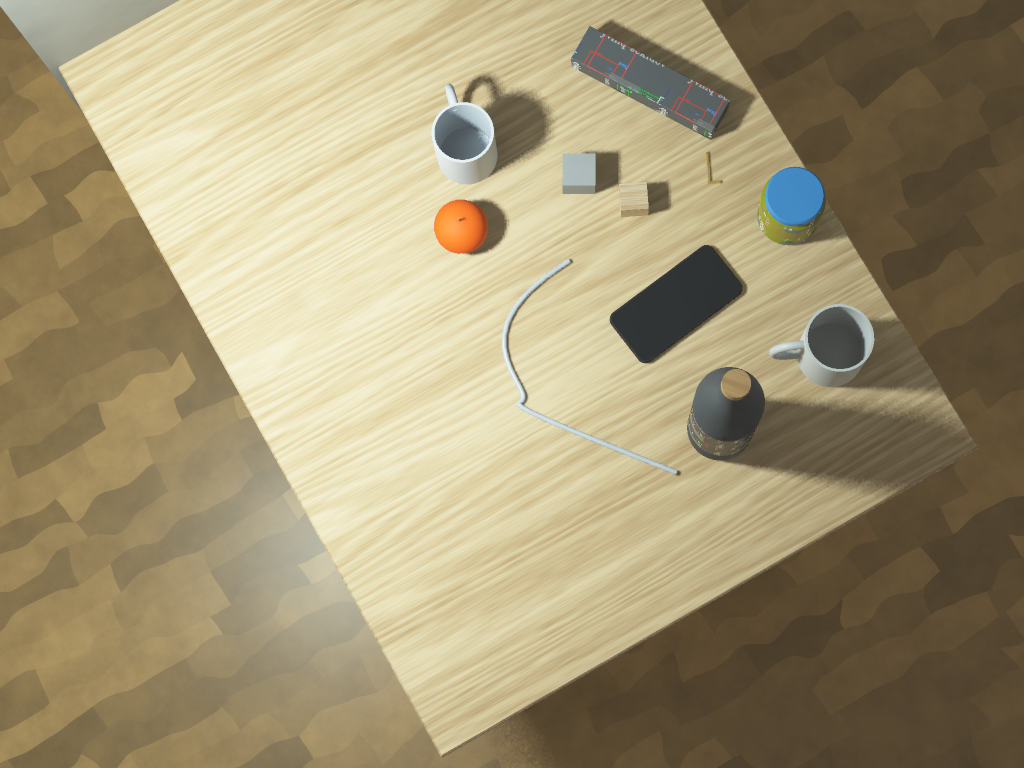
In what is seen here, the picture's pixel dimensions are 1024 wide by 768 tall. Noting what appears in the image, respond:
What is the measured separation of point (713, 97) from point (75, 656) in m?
1.344

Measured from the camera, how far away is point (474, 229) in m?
2.588

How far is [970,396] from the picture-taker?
333.8 centimetres

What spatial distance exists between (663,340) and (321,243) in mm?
419

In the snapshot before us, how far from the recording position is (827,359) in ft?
8.521

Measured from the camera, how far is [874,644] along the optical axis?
3280mm

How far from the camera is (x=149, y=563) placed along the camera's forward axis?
333.9 centimetres

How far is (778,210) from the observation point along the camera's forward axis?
8.311 feet

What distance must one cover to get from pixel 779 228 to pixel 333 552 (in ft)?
2.074

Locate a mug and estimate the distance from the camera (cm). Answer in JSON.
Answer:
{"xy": [464, 141], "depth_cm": 265.7}

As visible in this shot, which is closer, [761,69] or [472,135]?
[472,135]

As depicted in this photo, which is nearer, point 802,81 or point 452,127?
point 452,127

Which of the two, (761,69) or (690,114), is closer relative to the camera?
(690,114)

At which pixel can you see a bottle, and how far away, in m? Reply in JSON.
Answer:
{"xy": [725, 413], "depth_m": 2.366}

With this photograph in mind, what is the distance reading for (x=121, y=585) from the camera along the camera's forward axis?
333.5cm

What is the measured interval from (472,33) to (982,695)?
1278mm

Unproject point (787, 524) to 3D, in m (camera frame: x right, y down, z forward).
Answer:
(0.316, 0.161, 2.570)

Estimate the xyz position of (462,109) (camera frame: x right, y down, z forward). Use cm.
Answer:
(-5.7, -31.7, 258.6)

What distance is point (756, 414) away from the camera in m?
2.391
